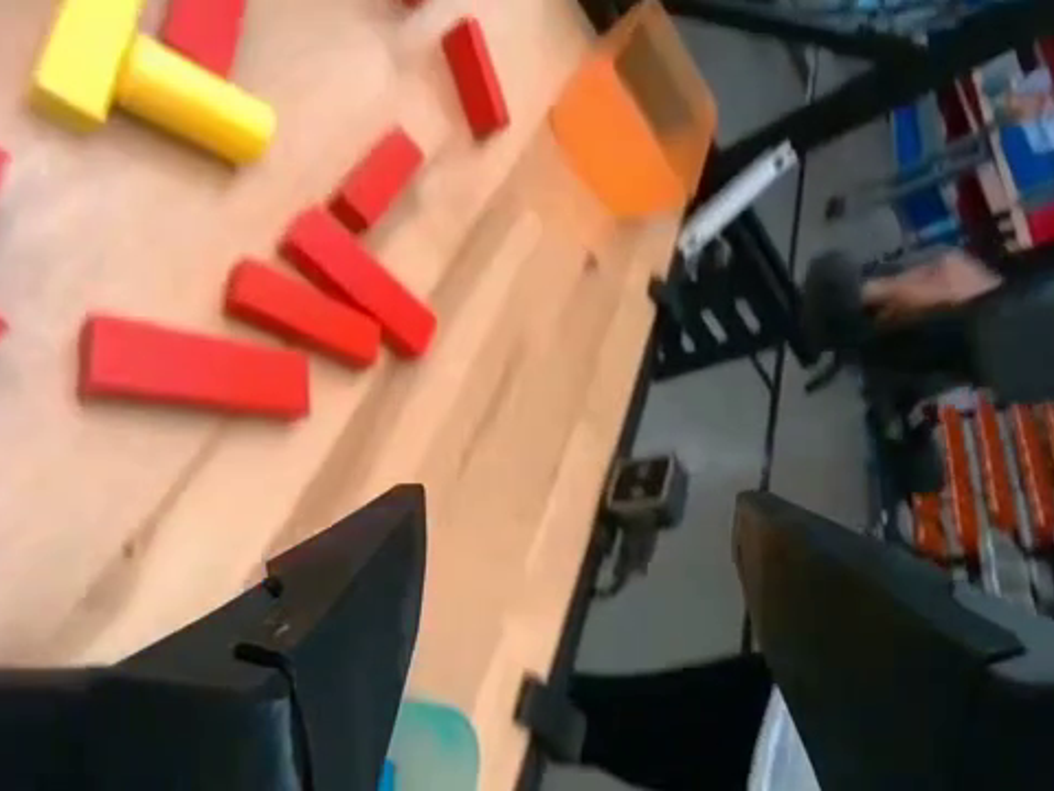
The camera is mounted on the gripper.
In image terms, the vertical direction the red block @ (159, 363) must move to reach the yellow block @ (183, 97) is up.
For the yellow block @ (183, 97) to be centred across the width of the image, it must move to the right.
